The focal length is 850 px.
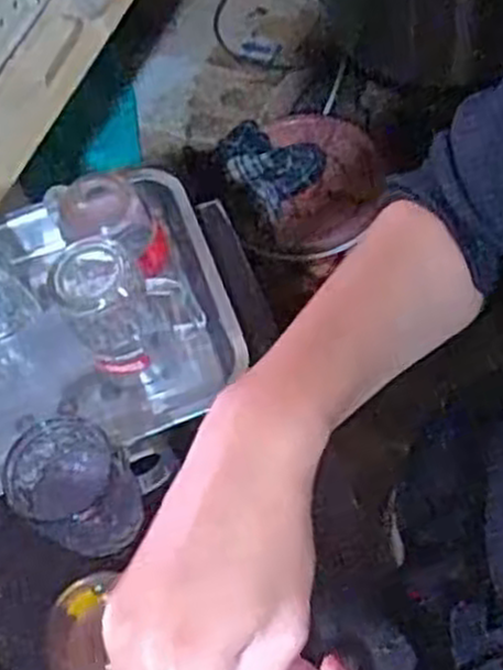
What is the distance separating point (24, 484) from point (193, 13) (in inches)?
50.64

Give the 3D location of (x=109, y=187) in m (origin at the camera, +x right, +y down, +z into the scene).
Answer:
(-0.120, -0.125, 0.725)

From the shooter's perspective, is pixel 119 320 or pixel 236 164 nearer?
pixel 119 320

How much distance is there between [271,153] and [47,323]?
2.070 ft

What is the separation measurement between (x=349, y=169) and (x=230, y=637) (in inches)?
43.95

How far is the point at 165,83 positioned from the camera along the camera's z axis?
5.267 feet

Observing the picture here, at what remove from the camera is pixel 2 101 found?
3.169 feet

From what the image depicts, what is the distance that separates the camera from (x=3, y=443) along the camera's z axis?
73.1 cm

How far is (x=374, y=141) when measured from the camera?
4.436 ft

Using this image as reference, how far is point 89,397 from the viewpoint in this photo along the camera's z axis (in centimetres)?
73.5

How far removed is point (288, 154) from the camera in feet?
4.28

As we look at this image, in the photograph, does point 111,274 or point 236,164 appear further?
point 236,164

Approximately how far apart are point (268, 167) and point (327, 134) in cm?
13.1

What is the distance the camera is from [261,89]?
1568mm

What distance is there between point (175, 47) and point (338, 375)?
57.90 inches

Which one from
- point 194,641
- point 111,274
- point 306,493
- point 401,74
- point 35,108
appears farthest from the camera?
point 401,74

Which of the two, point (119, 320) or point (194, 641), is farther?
point (119, 320)

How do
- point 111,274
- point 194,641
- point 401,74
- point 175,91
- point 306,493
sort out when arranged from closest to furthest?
point 194,641
point 306,493
point 111,274
point 401,74
point 175,91

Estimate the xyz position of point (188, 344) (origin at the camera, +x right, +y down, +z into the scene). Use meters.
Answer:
(-0.054, 0.008, 0.742)

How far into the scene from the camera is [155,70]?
1632mm

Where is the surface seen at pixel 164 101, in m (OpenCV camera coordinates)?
(-0.160, -0.432, 1.569)

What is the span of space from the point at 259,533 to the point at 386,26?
110.6 centimetres

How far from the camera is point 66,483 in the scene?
630mm
